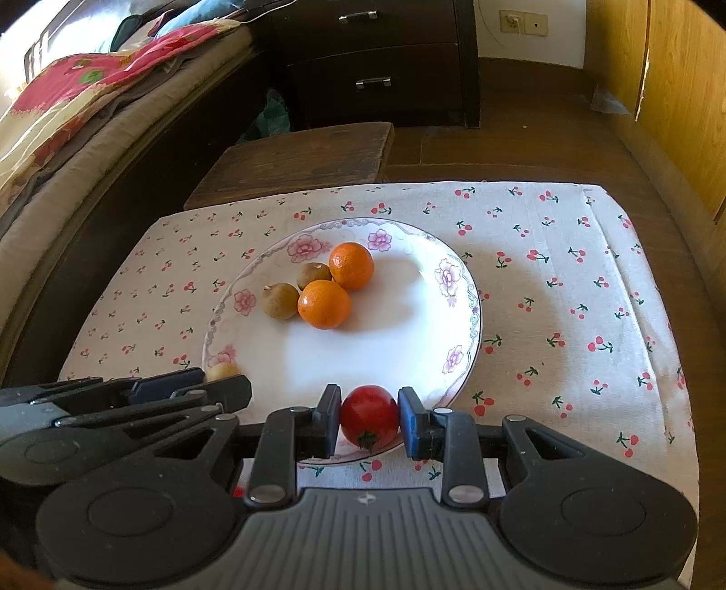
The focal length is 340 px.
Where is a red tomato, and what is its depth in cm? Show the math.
Pixel: (369, 412)
Opposite edges: (369, 385), (369, 451)
Apparent size = 451 - 385 = 66 px
Physical size ≈ 2.6 cm
Depth = focal length * physical size / apparent size = 340 * 2.6 / 66 = 13.4 cm
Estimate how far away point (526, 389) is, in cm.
18.9
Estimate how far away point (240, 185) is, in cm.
40.0
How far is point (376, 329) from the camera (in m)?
0.23
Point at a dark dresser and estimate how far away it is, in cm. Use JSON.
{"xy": [402, 62], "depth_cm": 67.8}
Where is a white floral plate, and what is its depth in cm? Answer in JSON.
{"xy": [412, 328], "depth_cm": 22.4}
